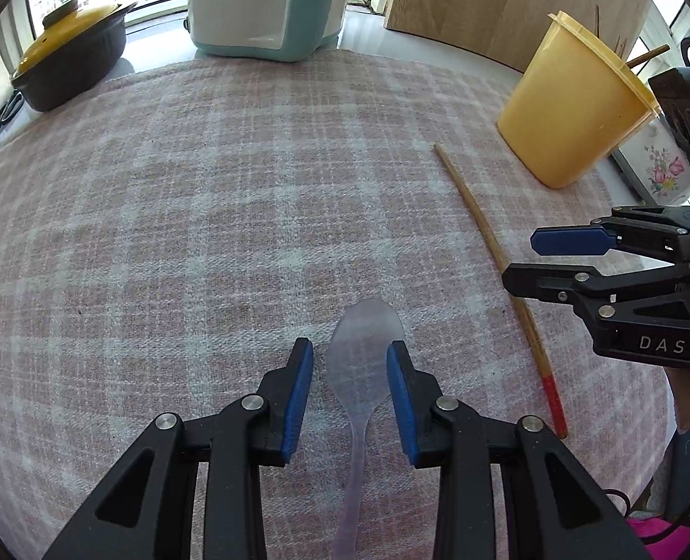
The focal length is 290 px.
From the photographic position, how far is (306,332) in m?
0.131

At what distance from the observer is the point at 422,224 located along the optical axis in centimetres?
16.4

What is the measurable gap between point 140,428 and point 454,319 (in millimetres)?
169

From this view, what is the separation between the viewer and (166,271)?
0.416ft

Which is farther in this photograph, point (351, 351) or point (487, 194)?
point (487, 194)

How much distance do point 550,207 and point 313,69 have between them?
9.47 inches

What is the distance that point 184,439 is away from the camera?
6.5cm

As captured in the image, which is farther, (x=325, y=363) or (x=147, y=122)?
(x=147, y=122)

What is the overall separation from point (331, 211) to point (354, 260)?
31mm

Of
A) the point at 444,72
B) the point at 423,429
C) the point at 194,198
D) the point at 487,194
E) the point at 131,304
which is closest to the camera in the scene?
the point at 423,429

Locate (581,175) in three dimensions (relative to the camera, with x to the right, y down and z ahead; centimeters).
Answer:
(21.9, -9.6, 18.9)

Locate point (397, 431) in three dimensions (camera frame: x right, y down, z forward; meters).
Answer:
(0.024, 0.071, 0.121)

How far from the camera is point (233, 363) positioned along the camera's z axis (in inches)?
4.69

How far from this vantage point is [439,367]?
0.135 m

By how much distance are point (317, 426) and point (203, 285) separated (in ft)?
0.276

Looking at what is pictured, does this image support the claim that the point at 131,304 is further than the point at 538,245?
No

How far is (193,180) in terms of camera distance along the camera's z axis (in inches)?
5.80

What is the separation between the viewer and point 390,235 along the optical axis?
0.515 ft

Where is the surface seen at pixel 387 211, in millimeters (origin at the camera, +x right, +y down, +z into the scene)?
(24, -40, 162)

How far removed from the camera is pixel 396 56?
0.250 m

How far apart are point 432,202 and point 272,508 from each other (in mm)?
190

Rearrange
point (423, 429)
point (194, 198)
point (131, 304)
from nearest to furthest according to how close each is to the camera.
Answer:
point (423, 429) < point (131, 304) < point (194, 198)

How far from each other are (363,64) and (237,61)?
0.121m
